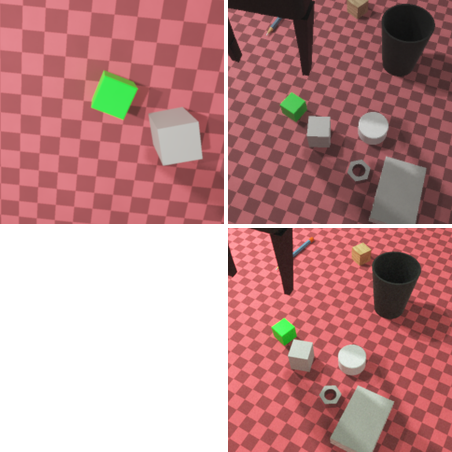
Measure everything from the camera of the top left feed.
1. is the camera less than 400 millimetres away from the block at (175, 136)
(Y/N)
Y
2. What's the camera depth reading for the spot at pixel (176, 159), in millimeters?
Close to 227 millimetres.
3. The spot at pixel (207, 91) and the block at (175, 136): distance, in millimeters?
About 66 millimetres.
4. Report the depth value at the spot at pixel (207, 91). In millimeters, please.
Its depth is about 253 millimetres.
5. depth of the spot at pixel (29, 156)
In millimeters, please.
About 267 millimetres from the camera.
